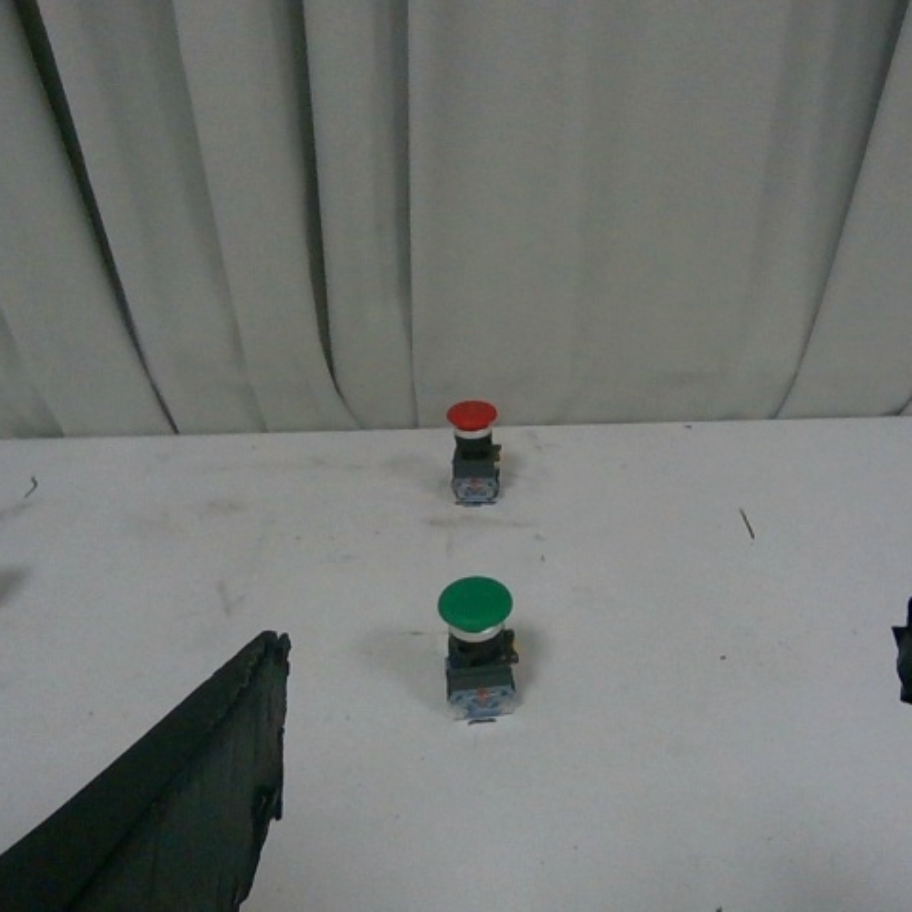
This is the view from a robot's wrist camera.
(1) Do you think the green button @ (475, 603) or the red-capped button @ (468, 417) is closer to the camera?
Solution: the green button
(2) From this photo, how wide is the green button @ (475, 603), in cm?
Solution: ~3.6cm
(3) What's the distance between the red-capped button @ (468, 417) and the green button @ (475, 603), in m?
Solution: ~0.216m
